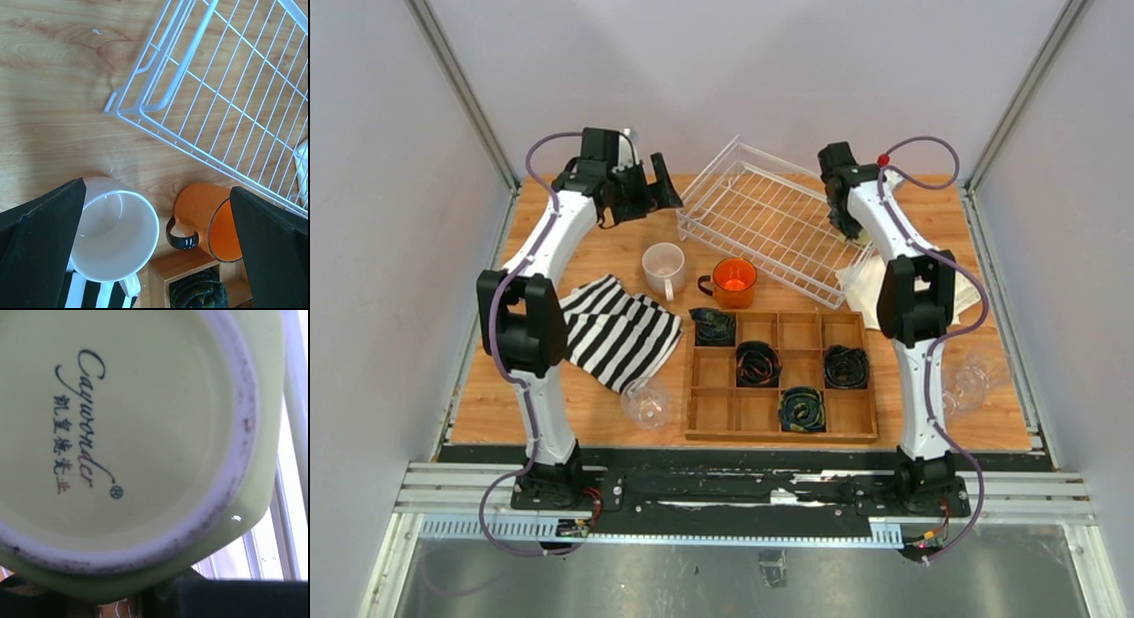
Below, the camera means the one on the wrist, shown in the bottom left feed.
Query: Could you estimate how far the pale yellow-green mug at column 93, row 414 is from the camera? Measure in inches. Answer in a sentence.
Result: The pale yellow-green mug at column 93, row 414 lies at roughly 2.5 inches from the camera.
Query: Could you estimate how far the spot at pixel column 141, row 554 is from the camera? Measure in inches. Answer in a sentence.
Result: The spot at pixel column 141, row 554 lies at roughly 2.5 inches from the camera.
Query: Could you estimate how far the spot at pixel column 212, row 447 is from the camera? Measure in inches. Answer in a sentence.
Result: The spot at pixel column 212, row 447 lies at roughly 2.6 inches from the camera.
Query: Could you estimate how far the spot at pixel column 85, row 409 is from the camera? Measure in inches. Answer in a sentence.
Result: The spot at pixel column 85, row 409 lies at roughly 2.5 inches from the camera.
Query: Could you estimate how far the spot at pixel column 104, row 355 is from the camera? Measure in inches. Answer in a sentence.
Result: The spot at pixel column 104, row 355 lies at roughly 2.5 inches from the camera.
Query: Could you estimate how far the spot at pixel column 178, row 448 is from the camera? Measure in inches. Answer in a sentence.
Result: The spot at pixel column 178, row 448 lies at roughly 2.6 inches from the camera.
